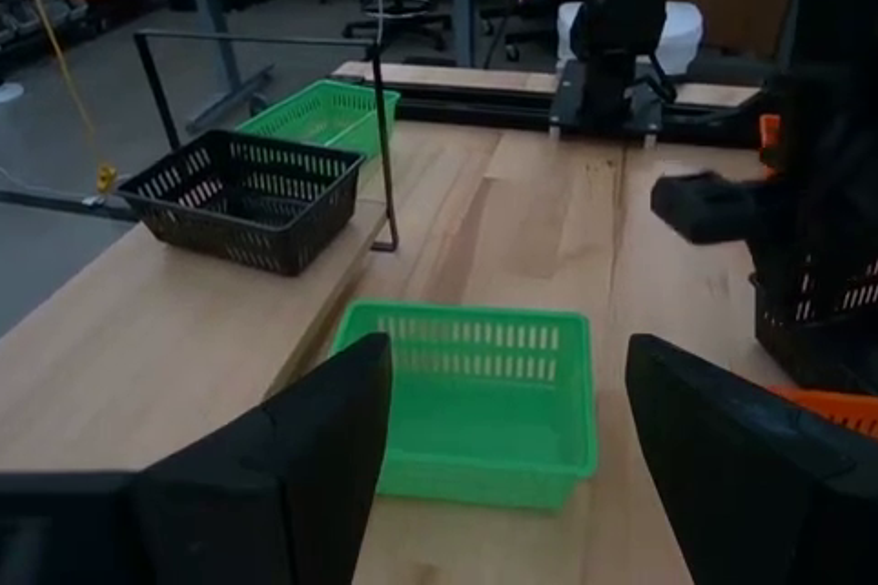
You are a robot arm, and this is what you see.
**how wide the black basket at (245,199) is? A rough figure will do. Don't use digits.**
sixteen centimetres

**Which of these two is further from the camera: the green basket at (490,423), the black basket at (245,199)?**
the black basket

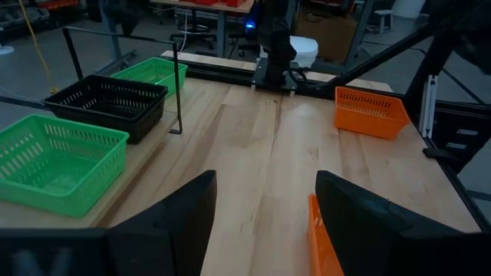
**how wide the orange basket at (379,123) is? A rough figure will do. Don't use digits.**
fifteen centimetres

**Which of these two is further from the camera: the green basket at (62,154), the black basket at (110,103)?**
the black basket

